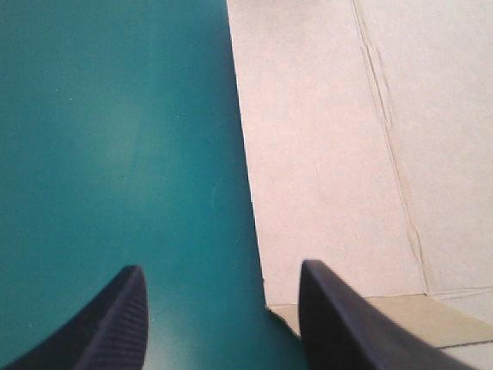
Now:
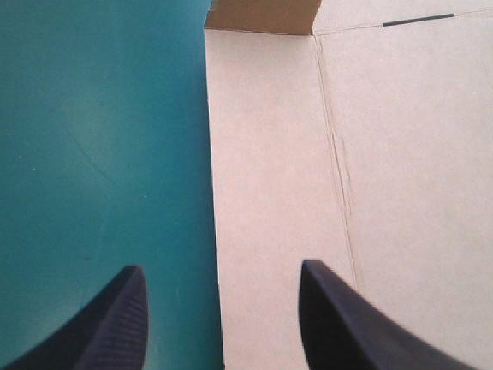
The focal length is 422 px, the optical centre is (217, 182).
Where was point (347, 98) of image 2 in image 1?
[385, 9]
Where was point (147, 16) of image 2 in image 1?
out of view
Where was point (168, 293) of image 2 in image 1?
[203, 204]
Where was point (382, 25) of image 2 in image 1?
out of view
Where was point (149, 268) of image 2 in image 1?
[184, 182]
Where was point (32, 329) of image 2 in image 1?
[71, 243]
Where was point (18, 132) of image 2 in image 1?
[56, 68]
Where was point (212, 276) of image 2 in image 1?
[248, 185]
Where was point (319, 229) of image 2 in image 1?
[359, 135]
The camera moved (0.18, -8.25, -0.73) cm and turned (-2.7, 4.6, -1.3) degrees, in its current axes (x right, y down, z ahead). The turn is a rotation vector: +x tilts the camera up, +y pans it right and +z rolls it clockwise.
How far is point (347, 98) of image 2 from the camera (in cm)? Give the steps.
In image 1: (385, 9)
Lens distortion: small
With the camera's turn undone = (385, 9) rotated by (2.7, -4.6, 1.3) degrees = (354, -6)
Parallax in y = -6 - 98 = -104 px
Pixels from centre = -6 - 182 = -188 px
Depth = (focal length * move down - pixels from centre * move ahead) / parallax = (422 * (-8.25) - (-188) * (-0.73)) / (-104) = (-3481.5 - 137.24) / (-104) = -3618.74 / (-104) = 34.8 cm
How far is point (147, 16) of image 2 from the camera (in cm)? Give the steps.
In image 1: out of view, so can't triangulate
Depth by eye ≈ 41.0 cm
